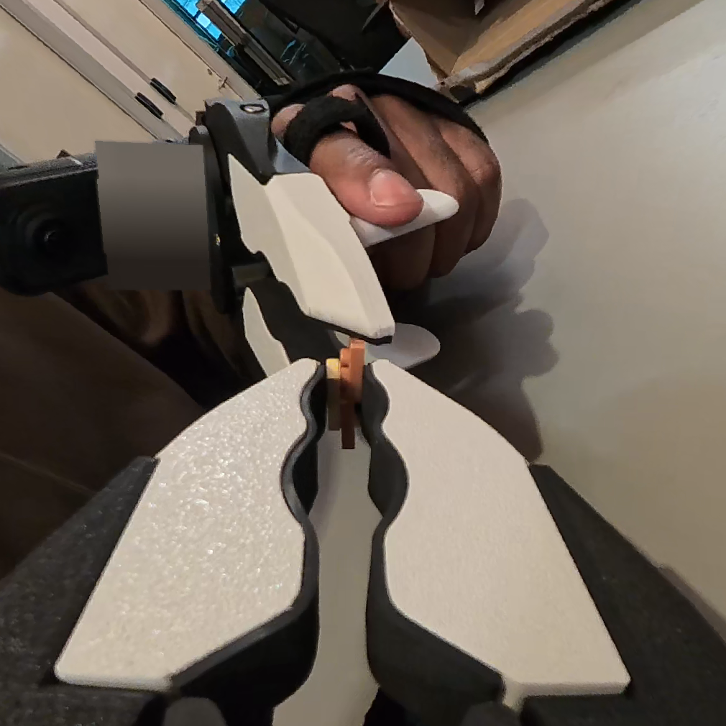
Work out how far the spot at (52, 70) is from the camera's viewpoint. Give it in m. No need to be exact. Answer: 2.82
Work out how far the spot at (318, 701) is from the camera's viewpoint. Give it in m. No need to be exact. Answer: 0.20
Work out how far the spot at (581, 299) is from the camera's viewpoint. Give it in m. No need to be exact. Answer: 0.22
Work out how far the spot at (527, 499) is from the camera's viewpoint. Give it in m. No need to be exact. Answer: 0.09
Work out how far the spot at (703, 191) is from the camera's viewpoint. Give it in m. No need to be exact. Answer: 0.21
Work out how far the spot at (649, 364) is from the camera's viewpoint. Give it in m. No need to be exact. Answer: 0.18
